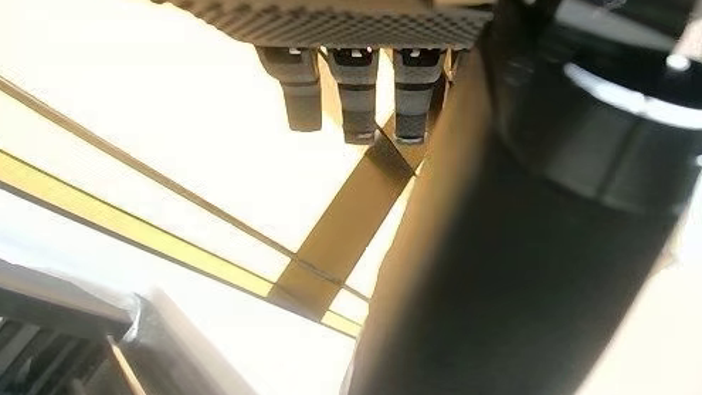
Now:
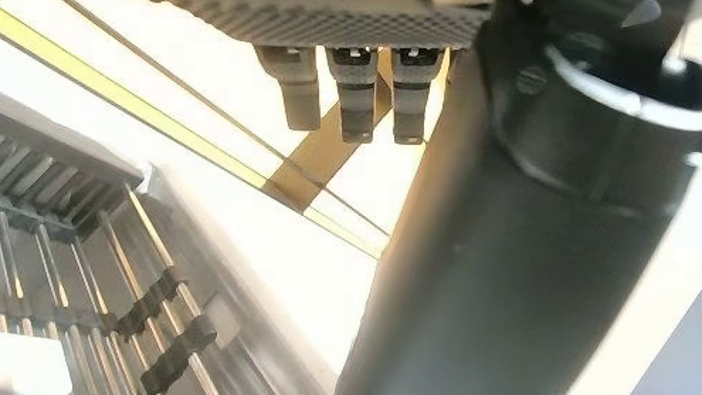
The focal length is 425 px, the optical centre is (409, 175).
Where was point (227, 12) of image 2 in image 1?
on the gripper
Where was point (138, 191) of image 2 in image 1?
[124, 341]
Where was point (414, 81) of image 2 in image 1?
on the gripper
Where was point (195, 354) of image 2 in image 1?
out of view
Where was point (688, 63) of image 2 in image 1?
on the gripper
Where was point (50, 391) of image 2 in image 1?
out of view
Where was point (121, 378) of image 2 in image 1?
out of view
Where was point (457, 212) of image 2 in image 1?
on the gripper
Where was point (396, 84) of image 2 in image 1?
on the gripper
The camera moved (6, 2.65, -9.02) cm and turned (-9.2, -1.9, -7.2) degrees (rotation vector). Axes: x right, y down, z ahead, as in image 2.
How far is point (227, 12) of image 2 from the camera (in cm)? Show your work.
In image 1: it moves with the camera, so can't triangulate
Depth by eye: about 6.4 cm
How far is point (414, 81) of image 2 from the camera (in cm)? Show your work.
In image 1: it moves with the camera, so can't triangulate
Depth by eye: about 13.1 cm
